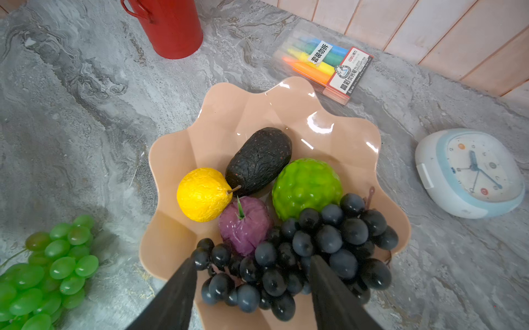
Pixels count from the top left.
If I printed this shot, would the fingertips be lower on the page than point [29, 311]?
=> no
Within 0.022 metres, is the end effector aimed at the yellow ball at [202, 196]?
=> no
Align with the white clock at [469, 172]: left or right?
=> right
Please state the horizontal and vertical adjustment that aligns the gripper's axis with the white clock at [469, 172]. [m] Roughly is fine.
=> right by 0.26 and down by 0.02
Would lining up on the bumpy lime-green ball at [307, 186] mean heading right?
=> yes
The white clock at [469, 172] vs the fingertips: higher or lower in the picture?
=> higher
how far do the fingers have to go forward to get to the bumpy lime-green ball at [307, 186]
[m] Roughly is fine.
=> 0.08
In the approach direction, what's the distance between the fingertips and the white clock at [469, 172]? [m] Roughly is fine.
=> 0.13
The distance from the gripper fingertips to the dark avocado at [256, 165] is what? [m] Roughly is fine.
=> 0.11
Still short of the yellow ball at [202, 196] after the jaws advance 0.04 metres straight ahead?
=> yes
